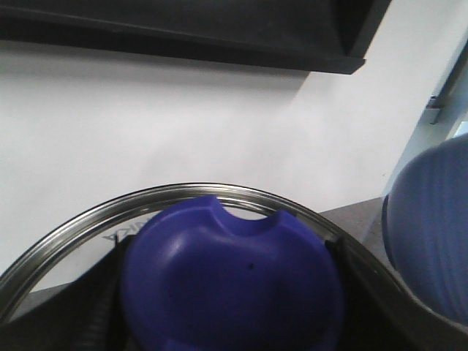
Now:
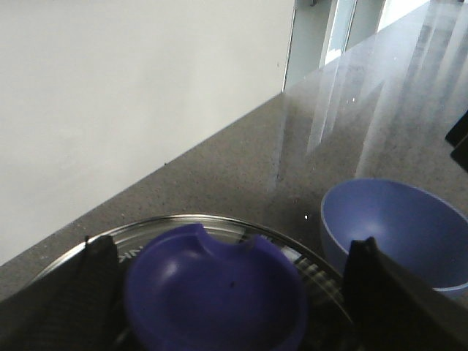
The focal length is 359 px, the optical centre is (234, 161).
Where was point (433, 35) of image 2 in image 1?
out of view
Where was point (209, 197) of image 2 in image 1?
hidden
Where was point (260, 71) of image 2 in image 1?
[367, 175]
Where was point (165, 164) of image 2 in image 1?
hidden
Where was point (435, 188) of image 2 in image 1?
out of view
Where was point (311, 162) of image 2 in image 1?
[391, 268]
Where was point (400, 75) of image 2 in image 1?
out of view
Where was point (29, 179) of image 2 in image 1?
hidden
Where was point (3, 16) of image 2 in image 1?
[222, 114]
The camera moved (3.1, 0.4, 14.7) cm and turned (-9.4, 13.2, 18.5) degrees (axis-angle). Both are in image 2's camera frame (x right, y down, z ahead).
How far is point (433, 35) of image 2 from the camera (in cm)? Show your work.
Match in image 1: out of view, so can't triangulate
Depth ~ 129.1 cm
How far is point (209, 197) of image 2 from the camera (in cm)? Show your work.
Match in image 1: hidden, so can't triangulate
Depth ~ 46.6 cm
